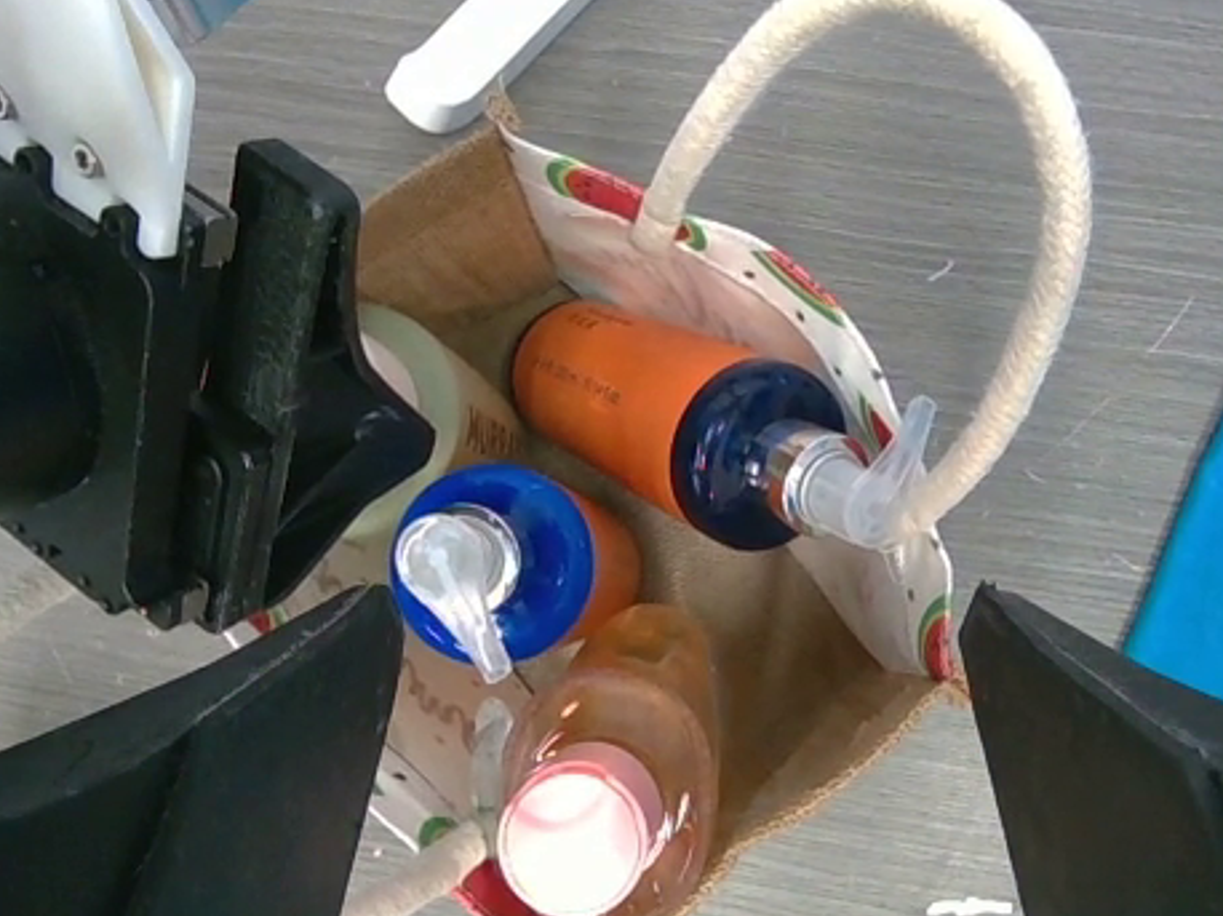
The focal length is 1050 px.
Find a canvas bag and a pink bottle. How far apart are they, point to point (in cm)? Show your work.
Canvas bag: pixel (473, 236), depth ≈ 31.4 cm
Pink bottle: pixel (604, 847), depth ≈ 20.8 cm
Difference in the image plane ≈ 15.4 cm
Depth difference = 31.4 - 20.8 = 10.6 cm
Straight-line distance = √(difference in the image plane² + depth difference²) = √(15.4² + 10.6²) = 18.7 cm
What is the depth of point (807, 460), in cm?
27.4
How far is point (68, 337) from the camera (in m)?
0.174
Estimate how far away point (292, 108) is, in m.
0.441
